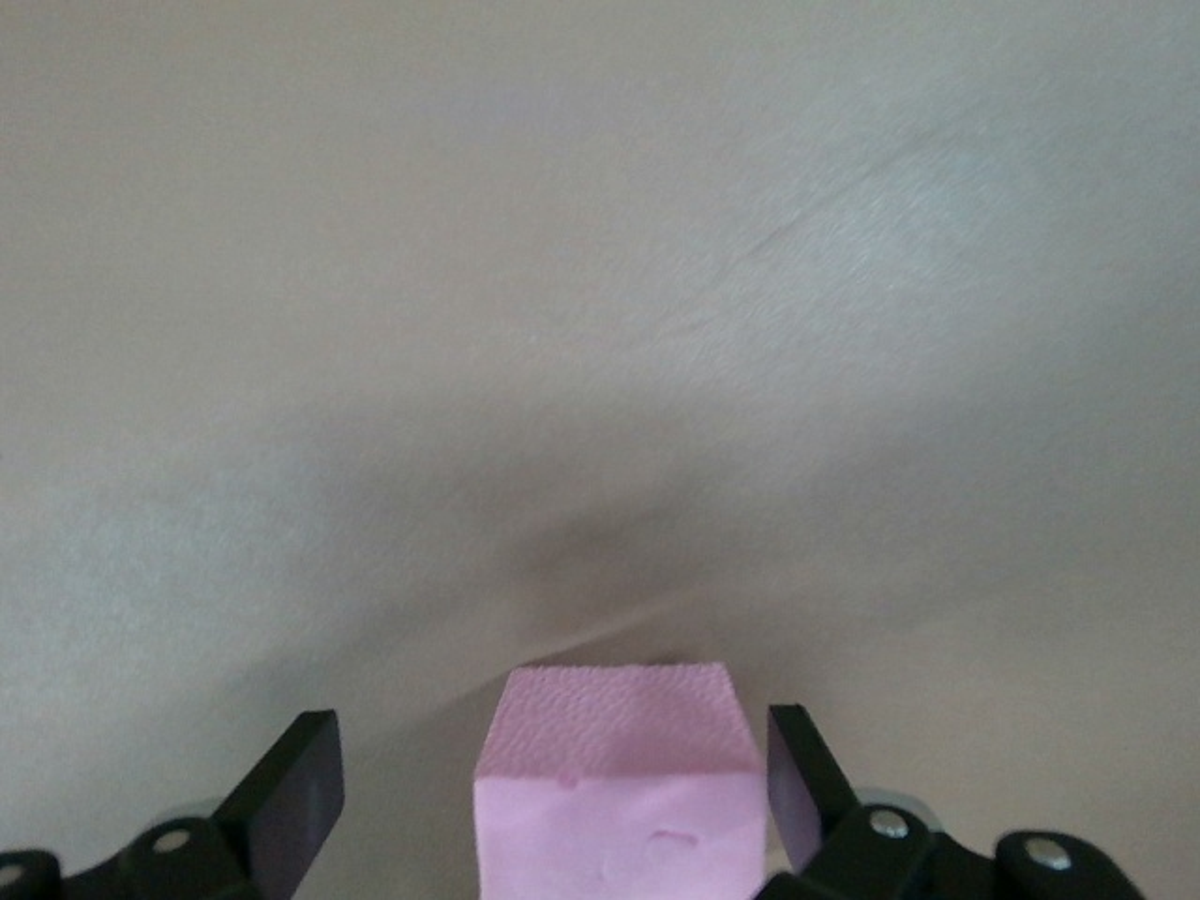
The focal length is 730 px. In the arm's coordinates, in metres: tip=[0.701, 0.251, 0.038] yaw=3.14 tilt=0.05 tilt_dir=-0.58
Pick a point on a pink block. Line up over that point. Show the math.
Pink block: at (619, 786)
Going straight down, the gripper lands at: (556, 717)
Offset right in the image: about 0.015 m
Offset up in the image: about -0.006 m
Image right, in the arm's axes = (cos(yaw), sin(yaw)) = (cos(3.14), sin(3.14)) = (-1.000, 0.002)
Image up, in the arm's axes = (-sin(yaw), cos(yaw)) = (-0.002, -1.000)
Move = offset right * image right + offset up * image up = 0.015 * (-1.000, 0.002) + (-0.006) * (-0.002, -1.000) = (-0.015, 0.006) m
Goal = tip + move = (0.701, 0.251) + (-0.015, 0.006) = (0.686, 0.257) m
Distance to move = sqrt((-0.015)^2 + 0.006^2) = 0.016 m
Lined up to begin with (within 0.02 m)? 0.016 < 0.02, so yes
